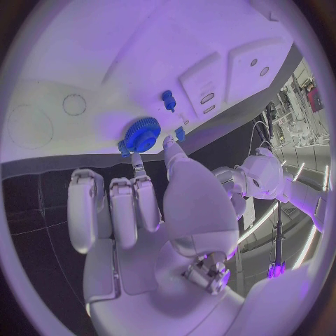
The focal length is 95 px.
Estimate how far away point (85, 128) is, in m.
0.086
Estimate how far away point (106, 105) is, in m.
0.078
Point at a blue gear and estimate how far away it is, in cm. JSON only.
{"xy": [143, 133], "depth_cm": 13.2}
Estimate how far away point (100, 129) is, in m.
0.103
